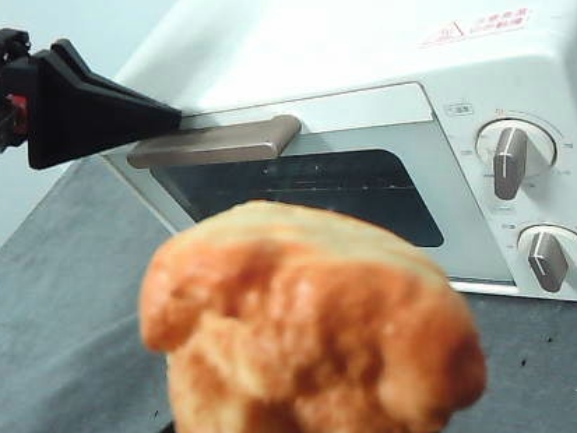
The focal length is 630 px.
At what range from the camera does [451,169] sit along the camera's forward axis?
33.3 centimetres

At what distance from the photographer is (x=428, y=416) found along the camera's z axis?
0.263 ft

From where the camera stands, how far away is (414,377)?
3.11 inches

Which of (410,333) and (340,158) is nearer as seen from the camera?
(410,333)

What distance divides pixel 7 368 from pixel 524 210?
594mm

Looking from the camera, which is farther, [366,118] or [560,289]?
[560,289]

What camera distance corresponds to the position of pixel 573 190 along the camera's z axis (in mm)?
305

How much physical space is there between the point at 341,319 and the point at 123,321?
600mm

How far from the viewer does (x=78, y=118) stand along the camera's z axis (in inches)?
15.76

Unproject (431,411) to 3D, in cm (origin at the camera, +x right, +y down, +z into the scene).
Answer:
(1.8, 2.5, 8.0)

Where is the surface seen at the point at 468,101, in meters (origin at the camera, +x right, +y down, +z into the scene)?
(0.082, -0.052, 0.291)

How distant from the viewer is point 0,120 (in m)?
0.39

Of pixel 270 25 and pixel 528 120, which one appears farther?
pixel 270 25

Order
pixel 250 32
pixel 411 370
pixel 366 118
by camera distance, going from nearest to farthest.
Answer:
pixel 411 370 → pixel 366 118 → pixel 250 32

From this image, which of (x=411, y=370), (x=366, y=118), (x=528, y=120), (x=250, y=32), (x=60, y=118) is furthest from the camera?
(x=250, y=32)

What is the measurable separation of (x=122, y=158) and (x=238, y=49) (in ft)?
0.47

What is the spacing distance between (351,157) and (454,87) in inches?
3.67

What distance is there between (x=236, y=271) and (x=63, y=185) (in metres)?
0.95

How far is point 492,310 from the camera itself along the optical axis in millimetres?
431

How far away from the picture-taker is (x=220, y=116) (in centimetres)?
38.7

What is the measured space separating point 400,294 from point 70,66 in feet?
1.22

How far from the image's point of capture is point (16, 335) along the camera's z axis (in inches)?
28.86

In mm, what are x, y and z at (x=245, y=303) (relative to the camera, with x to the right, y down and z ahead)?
(-6, 11, 82)
